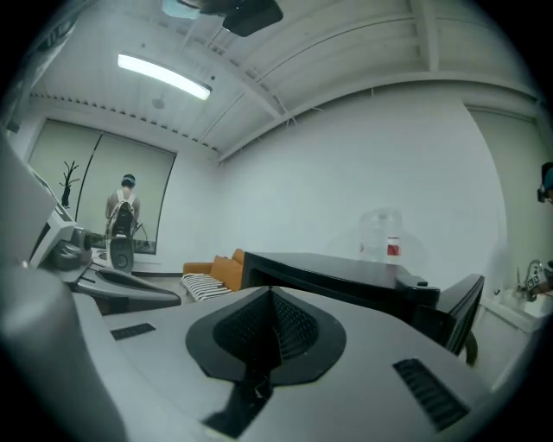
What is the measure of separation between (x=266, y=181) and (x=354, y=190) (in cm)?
110.6

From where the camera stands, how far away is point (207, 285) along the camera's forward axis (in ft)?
4.720

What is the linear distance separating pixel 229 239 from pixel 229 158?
5.996 feet

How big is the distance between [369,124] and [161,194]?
330.1cm

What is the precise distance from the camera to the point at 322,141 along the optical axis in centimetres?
125.2

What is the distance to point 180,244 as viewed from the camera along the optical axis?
214.7 centimetres

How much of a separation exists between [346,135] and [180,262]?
3221mm

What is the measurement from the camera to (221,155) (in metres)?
2.563

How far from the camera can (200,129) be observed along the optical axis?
1.906m

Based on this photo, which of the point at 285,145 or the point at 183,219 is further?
the point at 183,219

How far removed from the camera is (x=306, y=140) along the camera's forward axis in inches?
54.96

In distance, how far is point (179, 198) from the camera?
2148mm

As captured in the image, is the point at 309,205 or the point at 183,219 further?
the point at 183,219

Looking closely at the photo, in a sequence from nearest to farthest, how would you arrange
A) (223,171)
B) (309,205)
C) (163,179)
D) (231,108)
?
(309,205)
(231,108)
(163,179)
(223,171)

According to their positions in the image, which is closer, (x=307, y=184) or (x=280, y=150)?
(x=307, y=184)

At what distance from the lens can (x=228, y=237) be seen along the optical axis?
81.11 inches

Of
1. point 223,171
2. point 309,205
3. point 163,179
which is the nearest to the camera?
point 309,205

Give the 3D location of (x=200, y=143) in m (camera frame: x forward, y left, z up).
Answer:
(2.310, 1.617, 1.702)

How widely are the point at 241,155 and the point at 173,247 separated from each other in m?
2.178

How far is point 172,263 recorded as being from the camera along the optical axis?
6.636 feet

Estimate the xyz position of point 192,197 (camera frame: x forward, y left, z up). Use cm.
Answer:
(231.5, 165.9, 51.2)

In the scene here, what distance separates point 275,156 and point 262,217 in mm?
877

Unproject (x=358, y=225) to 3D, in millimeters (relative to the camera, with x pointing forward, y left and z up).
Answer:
(936, -660, -23)
